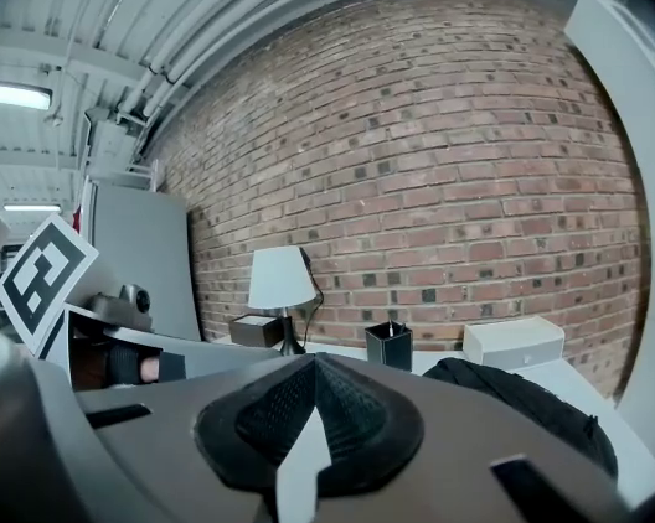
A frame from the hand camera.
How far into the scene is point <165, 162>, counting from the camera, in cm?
119.4cm.
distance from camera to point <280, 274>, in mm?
529mm.
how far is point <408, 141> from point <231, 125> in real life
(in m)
0.922m.
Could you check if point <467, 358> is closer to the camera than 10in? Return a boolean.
False
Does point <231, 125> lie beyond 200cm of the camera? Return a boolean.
False
